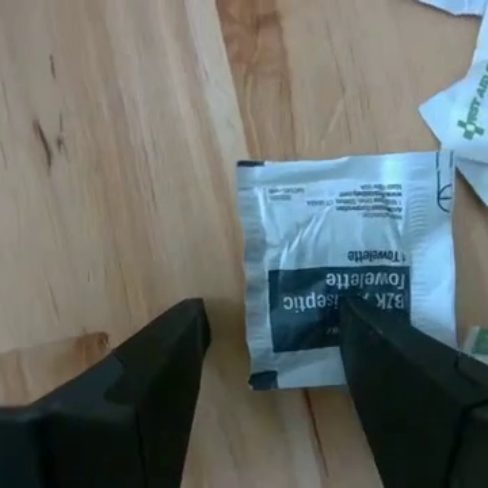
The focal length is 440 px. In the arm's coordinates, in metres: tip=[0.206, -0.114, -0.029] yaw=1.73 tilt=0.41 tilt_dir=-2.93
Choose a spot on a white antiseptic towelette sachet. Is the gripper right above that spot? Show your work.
White antiseptic towelette sachet: pixel (350, 269)
Going straight down, the gripper lands at: (276, 324)
Error right in the picture ≈ 0.014 m
Error up in the picture ≈ 0.014 m
Picture right, in the arm's axes = (cos(yaw), sin(yaw)) = (cos(1.73), sin(1.73)) = (-0.159, 0.987)
Picture up, in the arm's axes = (-sin(yaw), cos(yaw)) = (-0.987, -0.159)
Move = error right × picture right + error up × picture up = 0.014 × (-0.159, 0.987) + 0.014 × (-0.987, -0.159) = (-0.016, 0.012) m
Target = tip + move = (0.206, -0.114) + (-0.016, 0.012) = (0.190, -0.102) m
Length of the move = √((-0.016)² + 0.012²) = 0.02000 m
Lined up (within 0.02 m)? 0.02000 ≥ 0.02, so no
